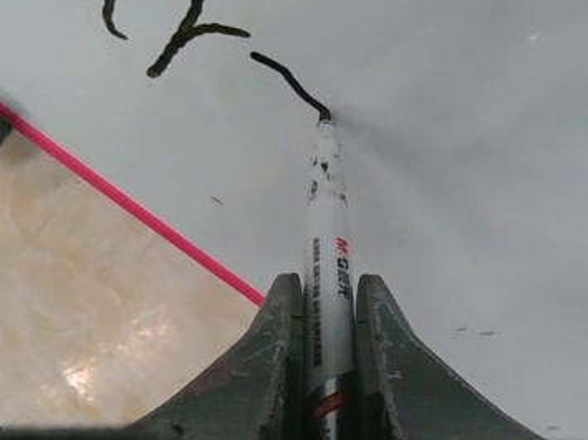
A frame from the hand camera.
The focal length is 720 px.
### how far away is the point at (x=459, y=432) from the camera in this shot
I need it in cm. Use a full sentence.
From the look of it, the point at (x=459, y=432) is 6.9cm from the camera.

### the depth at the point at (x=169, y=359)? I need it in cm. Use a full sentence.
The range from the camera to the point at (x=169, y=359) is 29.5cm.

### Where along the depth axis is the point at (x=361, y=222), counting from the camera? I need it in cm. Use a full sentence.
In this image, the depth of the point at (x=361, y=222) is roughly 20.8cm.

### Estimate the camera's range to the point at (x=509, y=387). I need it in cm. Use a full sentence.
In camera coordinates, the point at (x=509, y=387) has a depth of 23.9cm.

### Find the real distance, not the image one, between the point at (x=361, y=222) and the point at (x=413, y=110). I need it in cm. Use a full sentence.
The Euclidean distance from the point at (x=361, y=222) to the point at (x=413, y=110) measures 4.8cm.

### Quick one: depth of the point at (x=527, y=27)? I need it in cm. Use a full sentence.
The range from the camera to the point at (x=527, y=27) is 14.0cm.

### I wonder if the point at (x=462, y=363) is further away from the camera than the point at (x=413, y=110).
Yes

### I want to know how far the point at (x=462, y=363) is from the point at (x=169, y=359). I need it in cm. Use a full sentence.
Taking depth into account, the point at (x=462, y=363) and the point at (x=169, y=359) are 12.0cm apart.

